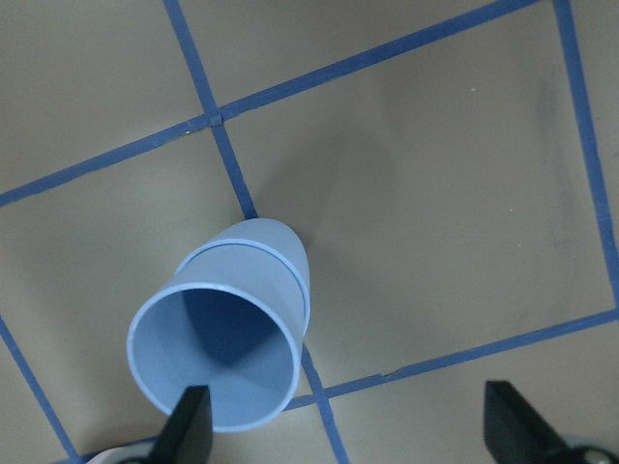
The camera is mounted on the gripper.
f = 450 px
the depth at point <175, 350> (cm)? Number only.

24.4

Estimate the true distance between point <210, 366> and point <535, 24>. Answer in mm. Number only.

291

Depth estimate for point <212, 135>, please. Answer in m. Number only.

0.321

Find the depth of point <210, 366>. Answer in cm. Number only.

25.2

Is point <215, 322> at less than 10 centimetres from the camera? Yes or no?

No

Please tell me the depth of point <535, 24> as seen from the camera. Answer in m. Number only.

0.287

